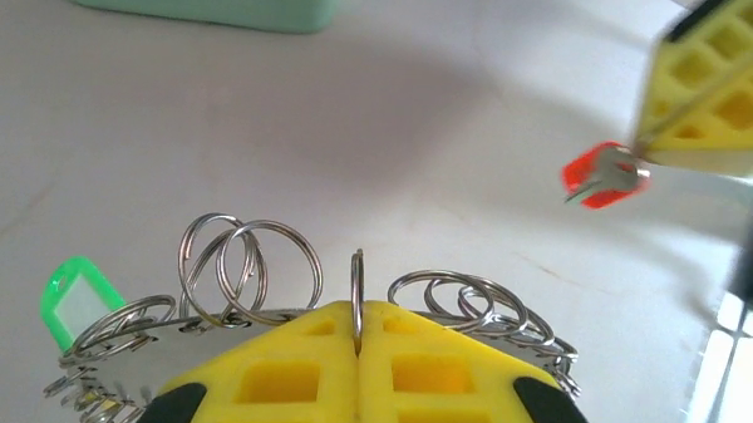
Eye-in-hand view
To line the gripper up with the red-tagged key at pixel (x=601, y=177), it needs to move 8.9 centimeters right.
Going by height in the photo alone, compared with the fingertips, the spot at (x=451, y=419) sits lower.
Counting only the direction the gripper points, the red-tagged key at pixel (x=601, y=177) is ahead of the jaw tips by 8.8 centimeters.
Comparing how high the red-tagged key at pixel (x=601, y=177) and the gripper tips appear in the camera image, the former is higher.
